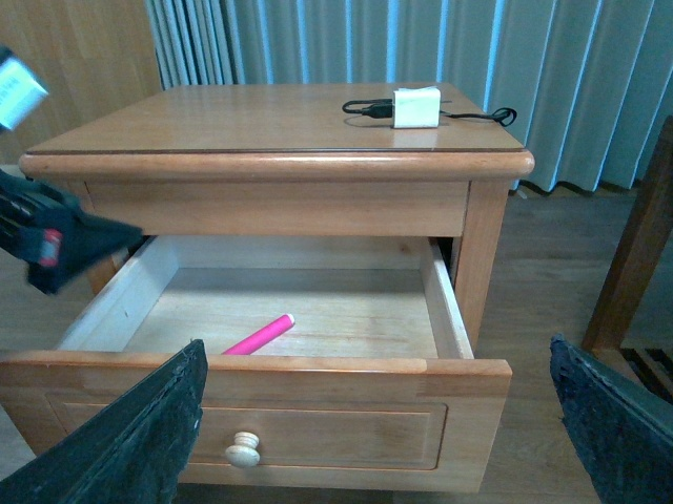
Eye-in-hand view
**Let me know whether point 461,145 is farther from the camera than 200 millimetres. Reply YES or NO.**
YES.

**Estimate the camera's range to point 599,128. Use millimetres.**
1328 millimetres.

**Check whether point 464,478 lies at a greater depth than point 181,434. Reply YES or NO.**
YES.

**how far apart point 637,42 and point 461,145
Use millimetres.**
1206 millimetres.

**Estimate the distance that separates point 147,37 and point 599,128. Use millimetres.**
1458 millimetres.

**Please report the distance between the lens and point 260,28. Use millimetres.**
1258 millimetres.

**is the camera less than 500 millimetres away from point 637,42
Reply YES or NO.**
NO.

